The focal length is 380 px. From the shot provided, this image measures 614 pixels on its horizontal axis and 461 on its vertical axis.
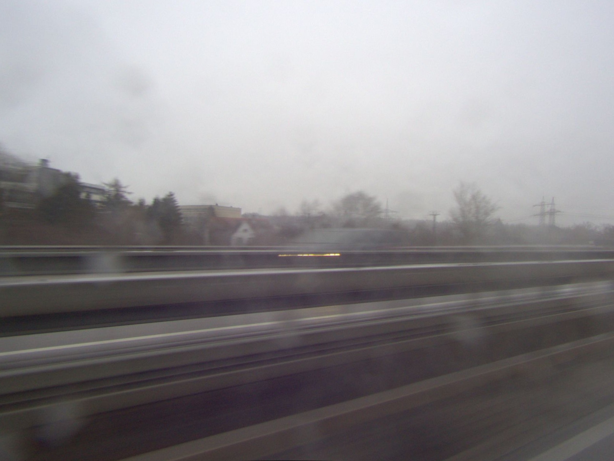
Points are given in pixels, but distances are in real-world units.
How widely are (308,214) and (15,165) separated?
1387 inches

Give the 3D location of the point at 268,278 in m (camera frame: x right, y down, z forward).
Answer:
(-0.30, 0.36, 2.91)

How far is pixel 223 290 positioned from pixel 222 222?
18714 millimetres

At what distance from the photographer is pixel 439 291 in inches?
225

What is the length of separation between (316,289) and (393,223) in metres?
52.1

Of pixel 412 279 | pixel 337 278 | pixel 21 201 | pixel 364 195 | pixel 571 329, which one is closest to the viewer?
pixel 337 278

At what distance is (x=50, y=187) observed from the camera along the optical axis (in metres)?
65.6

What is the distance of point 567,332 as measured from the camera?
5558 mm

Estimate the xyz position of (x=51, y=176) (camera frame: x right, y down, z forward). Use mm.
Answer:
(-48675, -9911, 69841)

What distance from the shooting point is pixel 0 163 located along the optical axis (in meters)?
29.4

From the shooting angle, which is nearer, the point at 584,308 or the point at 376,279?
the point at 376,279

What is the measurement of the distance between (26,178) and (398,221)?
43.3 m

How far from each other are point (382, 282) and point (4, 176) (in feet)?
124

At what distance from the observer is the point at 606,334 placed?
5727mm

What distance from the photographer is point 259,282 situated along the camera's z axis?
9.53ft

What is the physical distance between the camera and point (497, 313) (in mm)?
4300

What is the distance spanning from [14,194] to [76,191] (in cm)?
4461

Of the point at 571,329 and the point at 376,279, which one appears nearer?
the point at 376,279

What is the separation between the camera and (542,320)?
4803 millimetres

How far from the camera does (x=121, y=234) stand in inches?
721

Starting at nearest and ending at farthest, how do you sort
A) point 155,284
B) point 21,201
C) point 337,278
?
point 155,284 → point 337,278 → point 21,201

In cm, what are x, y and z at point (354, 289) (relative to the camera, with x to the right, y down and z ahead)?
(42, 50, 335)

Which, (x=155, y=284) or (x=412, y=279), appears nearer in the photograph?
(x=155, y=284)
